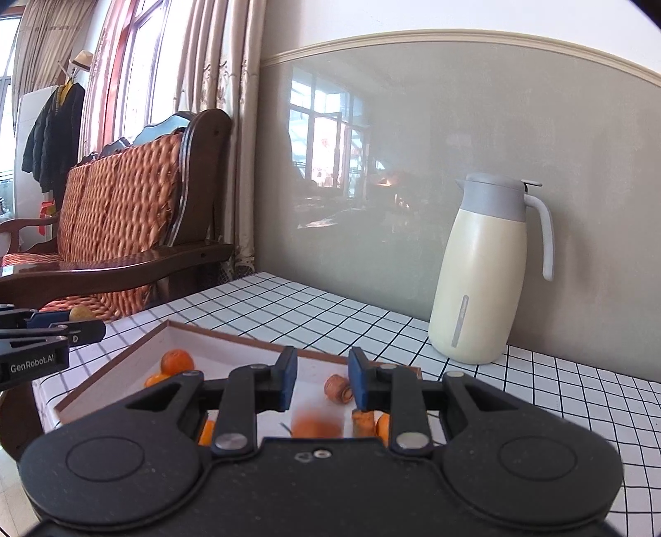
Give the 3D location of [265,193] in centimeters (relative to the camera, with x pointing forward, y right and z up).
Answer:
(74.1, -14.4, 21.9)

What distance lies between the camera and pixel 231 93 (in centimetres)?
64.1

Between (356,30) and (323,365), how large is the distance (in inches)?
26.76

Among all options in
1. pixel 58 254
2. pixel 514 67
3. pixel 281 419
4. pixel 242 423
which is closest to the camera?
pixel 242 423

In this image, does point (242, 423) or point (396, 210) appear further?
point (396, 210)

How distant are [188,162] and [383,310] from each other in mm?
531

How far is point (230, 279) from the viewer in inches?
30.84

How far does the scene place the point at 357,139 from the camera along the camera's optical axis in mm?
575

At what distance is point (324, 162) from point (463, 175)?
0.29 meters

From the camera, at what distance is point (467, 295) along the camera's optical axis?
0.39 meters

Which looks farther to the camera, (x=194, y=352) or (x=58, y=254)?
(x=58, y=254)

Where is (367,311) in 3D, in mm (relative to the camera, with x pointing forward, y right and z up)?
(566, 83, -56)

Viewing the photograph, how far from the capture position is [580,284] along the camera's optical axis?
0.39 meters

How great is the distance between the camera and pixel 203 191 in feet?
2.20

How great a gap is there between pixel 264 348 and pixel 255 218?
1.627ft

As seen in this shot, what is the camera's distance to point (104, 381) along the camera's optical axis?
0.853 ft

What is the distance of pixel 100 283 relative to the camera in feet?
1.49
